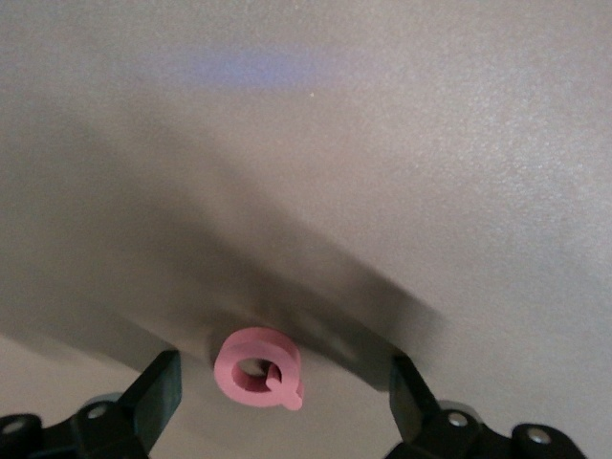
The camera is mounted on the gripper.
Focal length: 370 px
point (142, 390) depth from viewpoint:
12 cm
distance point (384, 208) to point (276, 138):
4 cm
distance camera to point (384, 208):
12 cm
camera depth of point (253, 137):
11 cm
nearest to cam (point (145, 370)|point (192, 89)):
point (192, 89)
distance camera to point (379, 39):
10 cm
